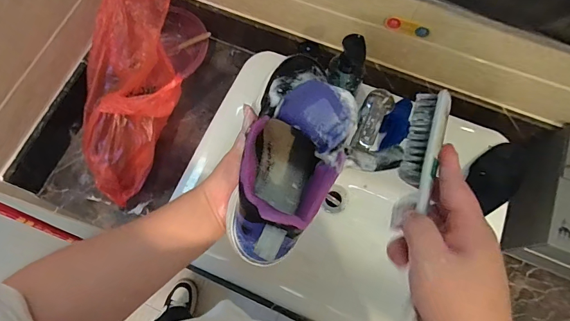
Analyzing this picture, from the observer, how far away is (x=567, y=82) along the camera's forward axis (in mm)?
599

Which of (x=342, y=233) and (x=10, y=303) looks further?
(x=342, y=233)

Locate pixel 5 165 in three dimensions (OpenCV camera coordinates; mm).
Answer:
(-510, 8, 633)

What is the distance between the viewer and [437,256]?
25.5 cm

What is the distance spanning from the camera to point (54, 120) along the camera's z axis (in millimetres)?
694

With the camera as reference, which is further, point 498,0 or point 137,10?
point 137,10

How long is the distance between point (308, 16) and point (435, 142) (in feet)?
1.652

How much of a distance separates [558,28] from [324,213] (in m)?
0.488

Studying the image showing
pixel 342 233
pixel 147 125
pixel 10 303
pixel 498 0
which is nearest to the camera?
pixel 10 303

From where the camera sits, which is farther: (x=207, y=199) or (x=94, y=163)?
(x=94, y=163)

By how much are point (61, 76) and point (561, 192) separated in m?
0.911

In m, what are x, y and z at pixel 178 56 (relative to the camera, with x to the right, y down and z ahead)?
(-0.249, -0.241, 0.834)

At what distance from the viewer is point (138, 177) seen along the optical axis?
692mm

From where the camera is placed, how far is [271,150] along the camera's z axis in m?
0.421

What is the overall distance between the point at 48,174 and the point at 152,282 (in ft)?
1.754

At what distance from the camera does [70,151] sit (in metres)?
0.761

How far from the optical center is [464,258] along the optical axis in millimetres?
251

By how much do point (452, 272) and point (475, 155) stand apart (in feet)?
1.575

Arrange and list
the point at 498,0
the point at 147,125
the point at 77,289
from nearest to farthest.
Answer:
the point at 77,289 < the point at 498,0 < the point at 147,125

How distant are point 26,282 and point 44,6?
506mm

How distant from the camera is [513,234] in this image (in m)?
0.679

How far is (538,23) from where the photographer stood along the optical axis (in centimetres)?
46.7

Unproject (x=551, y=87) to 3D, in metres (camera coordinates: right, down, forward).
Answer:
(0.446, -0.123, 0.642)
